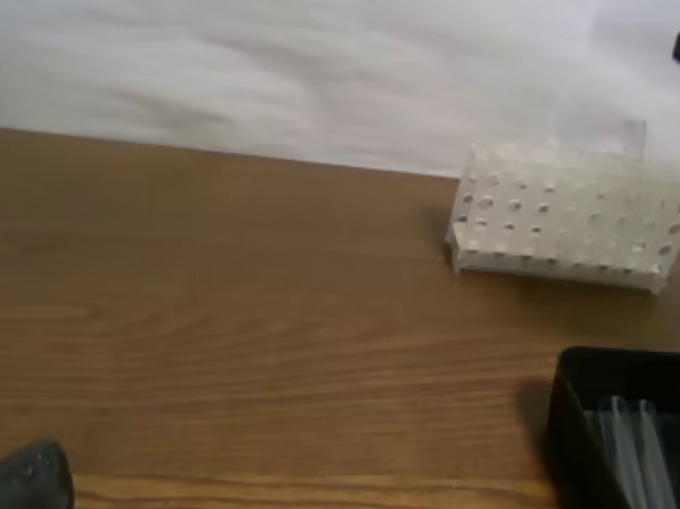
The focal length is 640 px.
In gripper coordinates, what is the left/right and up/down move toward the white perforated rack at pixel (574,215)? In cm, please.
The gripper should go 13 centimeters to the right and 12 centimeters down.
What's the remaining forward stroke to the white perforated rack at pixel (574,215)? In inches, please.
Approx. 15 inches.
